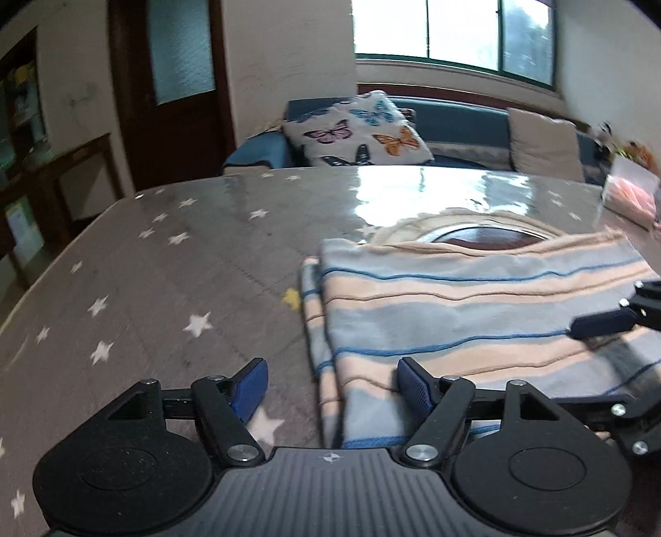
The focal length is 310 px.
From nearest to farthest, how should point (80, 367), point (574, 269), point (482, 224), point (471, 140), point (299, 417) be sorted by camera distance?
point (299, 417) → point (80, 367) → point (574, 269) → point (482, 224) → point (471, 140)

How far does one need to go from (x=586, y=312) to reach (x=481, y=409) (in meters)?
0.204

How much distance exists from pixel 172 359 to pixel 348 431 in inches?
5.15

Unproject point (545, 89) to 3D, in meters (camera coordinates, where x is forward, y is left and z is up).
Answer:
(1.889, -1.988, 1.888)

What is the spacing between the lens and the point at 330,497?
0.049m

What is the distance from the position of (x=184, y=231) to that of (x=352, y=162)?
44.81 inches

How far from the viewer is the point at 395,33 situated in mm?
1832

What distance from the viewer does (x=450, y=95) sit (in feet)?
5.865

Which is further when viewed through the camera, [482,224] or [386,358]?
[482,224]

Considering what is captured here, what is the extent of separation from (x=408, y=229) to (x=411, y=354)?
0.578 feet

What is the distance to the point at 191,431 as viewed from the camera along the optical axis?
0.143m

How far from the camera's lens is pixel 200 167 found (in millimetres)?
1971

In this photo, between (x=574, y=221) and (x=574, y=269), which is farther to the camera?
(x=574, y=221)

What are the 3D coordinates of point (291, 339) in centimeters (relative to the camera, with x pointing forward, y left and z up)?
(20.1, 2.9, -3.2)

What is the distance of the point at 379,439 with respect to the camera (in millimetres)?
130

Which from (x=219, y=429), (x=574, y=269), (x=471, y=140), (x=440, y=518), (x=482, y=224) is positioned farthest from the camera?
(x=471, y=140)

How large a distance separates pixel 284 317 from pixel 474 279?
0.158m

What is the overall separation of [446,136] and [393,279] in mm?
1783

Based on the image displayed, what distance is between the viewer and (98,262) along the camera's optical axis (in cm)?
29.8

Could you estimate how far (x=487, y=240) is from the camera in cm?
29.9

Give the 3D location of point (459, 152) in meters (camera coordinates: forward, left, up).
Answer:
(1.657, -0.776, 0.859)

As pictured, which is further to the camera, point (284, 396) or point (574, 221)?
point (574, 221)

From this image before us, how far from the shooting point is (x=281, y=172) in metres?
0.487
